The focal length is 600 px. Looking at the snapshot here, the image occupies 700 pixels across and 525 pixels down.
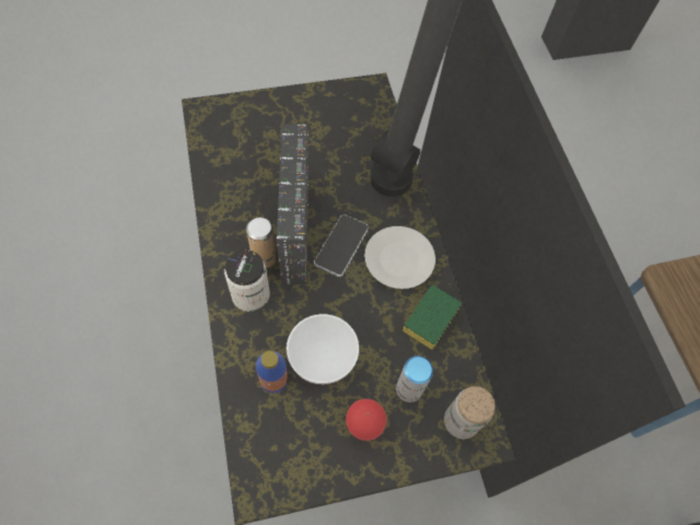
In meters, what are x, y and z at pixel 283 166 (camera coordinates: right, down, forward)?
(-0.133, -0.192, 1.216)

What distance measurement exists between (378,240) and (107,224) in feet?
4.518

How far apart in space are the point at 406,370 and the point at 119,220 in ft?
5.294

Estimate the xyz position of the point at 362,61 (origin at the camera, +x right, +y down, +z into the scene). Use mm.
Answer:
(58, -921, 2775)

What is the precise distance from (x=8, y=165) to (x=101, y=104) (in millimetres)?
450

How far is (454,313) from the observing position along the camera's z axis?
1.262m

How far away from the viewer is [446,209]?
182.9 cm

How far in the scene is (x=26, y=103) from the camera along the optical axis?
8.411 ft

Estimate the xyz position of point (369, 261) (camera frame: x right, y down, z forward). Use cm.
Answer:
(4.2, -0.1, 132.8)

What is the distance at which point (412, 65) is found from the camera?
116.8cm

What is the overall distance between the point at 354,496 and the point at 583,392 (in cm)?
49.0

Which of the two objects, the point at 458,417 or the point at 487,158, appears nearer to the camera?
the point at 458,417

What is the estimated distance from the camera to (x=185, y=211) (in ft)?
7.726

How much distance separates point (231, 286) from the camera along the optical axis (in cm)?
118.1

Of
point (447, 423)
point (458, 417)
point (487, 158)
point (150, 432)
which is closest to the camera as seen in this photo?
point (458, 417)

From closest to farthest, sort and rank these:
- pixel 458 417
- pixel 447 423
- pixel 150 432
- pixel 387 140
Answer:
pixel 458 417 < pixel 447 423 < pixel 387 140 < pixel 150 432

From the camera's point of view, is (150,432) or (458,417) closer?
(458,417)

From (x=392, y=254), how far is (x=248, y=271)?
0.347 m

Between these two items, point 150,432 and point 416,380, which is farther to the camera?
point 150,432

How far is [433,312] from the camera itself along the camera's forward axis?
1261mm

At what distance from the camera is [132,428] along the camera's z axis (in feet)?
6.444

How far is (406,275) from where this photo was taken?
1.331 metres

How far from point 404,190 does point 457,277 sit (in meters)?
0.512
